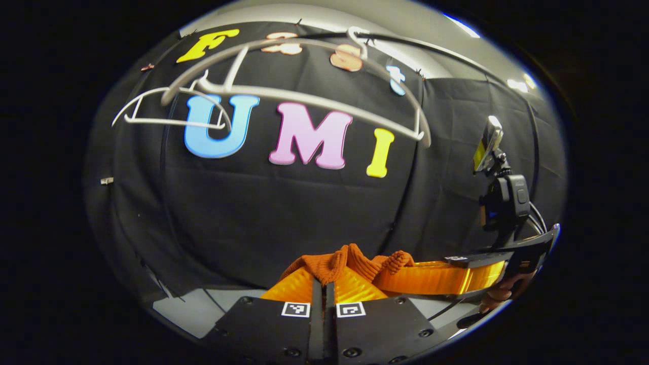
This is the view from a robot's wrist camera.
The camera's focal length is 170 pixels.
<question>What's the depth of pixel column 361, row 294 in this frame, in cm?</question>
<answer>8.4</answer>
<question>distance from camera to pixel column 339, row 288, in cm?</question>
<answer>9.3</answer>
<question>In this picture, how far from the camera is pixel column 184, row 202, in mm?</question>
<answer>395</answer>
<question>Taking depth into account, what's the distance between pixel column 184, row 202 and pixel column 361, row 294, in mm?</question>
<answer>582</answer>
